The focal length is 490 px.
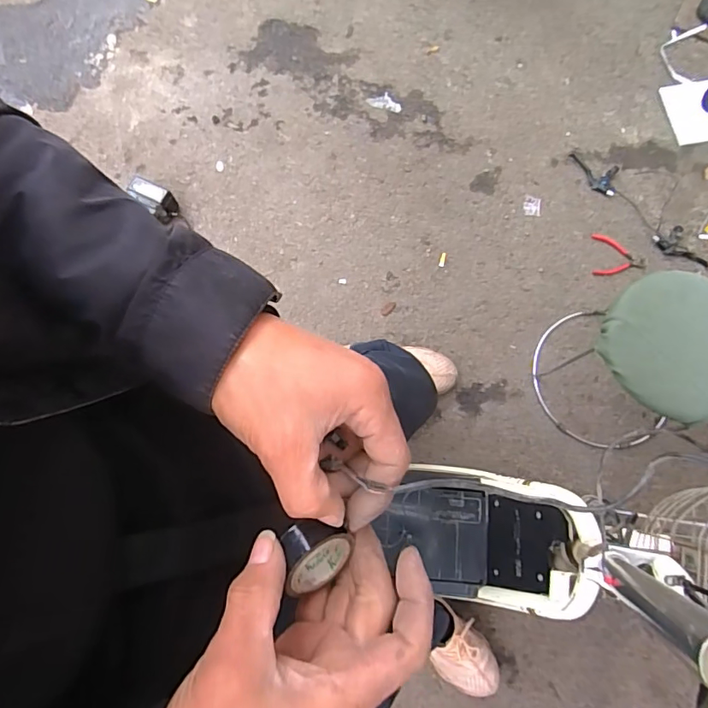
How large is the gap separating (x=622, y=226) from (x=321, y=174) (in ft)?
2.718

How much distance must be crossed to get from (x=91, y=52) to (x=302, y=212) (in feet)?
2.688

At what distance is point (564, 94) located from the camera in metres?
1.447

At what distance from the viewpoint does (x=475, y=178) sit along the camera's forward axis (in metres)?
1.368

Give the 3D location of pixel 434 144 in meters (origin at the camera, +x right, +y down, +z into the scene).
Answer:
(0.228, -0.591, 1.398)

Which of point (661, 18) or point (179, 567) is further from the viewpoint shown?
point (661, 18)

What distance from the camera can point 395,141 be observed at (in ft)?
4.606

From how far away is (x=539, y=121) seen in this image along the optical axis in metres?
1.425

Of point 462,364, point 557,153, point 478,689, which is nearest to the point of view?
point 478,689

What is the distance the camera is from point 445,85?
145.6cm

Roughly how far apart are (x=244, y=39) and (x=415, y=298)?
93.8 centimetres

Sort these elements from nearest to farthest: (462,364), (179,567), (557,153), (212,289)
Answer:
(212,289) < (179,567) < (462,364) < (557,153)

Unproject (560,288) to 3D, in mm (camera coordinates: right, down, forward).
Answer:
(538, -170, 1288)

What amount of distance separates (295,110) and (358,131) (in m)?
0.192

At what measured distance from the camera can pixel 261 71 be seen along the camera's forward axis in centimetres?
144.2

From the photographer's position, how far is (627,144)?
1.399 metres

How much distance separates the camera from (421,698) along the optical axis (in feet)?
3.483

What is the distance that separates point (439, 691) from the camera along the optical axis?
1060mm

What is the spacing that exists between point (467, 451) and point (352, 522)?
0.955m

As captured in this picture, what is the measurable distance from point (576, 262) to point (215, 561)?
1240mm

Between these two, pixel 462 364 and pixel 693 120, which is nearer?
pixel 462 364

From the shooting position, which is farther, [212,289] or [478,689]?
[478,689]

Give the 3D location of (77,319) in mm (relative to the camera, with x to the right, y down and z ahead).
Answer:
(-140, -17, 250)
